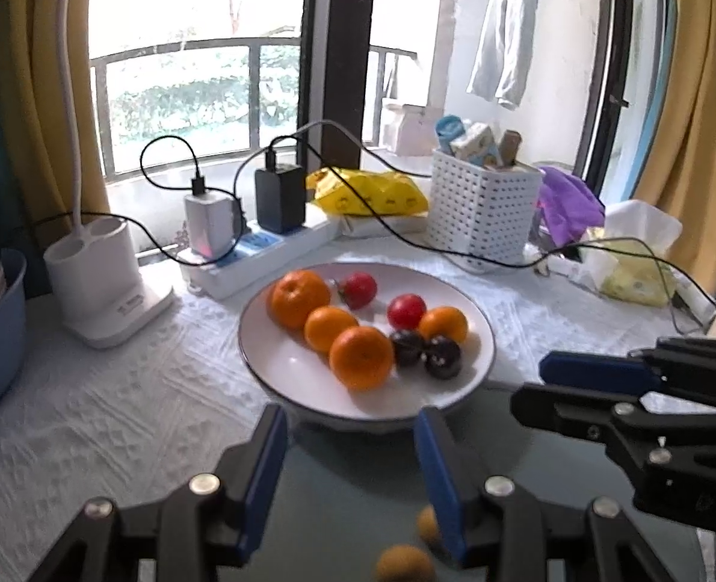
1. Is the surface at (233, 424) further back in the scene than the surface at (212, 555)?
yes
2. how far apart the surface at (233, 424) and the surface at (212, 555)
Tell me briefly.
Estimated: 16.0 cm.
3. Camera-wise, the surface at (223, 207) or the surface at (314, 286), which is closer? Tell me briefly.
That would be the surface at (314, 286).
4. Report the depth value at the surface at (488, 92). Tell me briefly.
It's about 149.2 cm away.
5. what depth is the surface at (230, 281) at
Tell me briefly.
I'd estimate 31.9 cm.
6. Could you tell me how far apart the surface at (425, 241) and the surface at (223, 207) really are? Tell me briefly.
Around 23.8 cm.
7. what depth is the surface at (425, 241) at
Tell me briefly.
About 43.8 cm from the camera.
